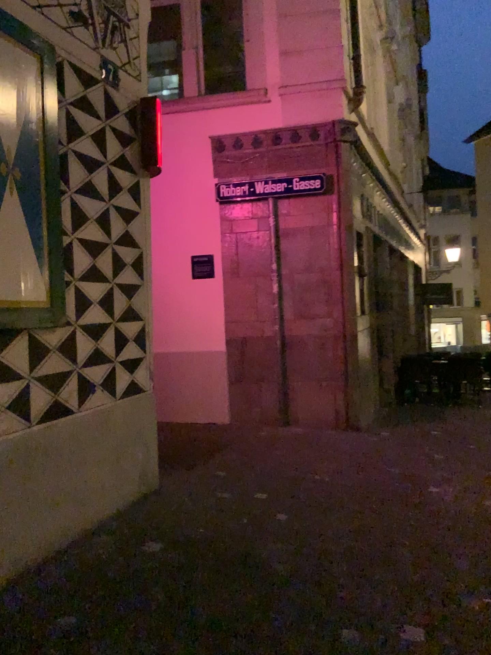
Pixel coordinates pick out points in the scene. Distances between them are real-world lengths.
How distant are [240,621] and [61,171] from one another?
2520 millimetres

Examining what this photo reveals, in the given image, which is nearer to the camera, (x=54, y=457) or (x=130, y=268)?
(x=54, y=457)

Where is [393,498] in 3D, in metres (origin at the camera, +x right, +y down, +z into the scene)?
(1.04, 1.25, 3.80)

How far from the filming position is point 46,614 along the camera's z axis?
2.42 metres

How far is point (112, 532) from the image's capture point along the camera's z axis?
325 cm

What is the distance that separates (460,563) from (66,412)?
2305 millimetres

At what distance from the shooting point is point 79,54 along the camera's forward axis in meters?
3.36

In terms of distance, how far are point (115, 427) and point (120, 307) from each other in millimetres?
818

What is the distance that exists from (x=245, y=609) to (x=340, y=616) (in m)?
0.41

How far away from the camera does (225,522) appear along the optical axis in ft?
11.3

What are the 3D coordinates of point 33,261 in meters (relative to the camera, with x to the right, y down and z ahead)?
(-1.11, -0.31, 2.86)

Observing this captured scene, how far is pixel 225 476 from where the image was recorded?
4371 millimetres

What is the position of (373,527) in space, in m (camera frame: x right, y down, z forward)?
(0.78, 1.25, 3.30)

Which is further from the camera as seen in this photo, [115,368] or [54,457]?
[115,368]

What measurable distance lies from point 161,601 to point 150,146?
3111 millimetres

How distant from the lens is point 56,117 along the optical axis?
10.1ft

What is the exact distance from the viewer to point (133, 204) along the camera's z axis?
3.95 meters

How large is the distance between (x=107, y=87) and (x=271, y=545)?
3.07 metres

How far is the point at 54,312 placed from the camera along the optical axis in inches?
121

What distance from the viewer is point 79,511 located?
10.6ft
